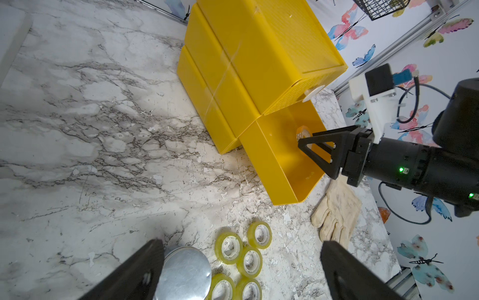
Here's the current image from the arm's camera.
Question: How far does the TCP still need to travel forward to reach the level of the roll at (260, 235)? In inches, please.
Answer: Approx. 6.9 in.

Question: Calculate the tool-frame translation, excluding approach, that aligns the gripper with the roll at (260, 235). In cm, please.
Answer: Right 3.9 cm, down 21.1 cm.

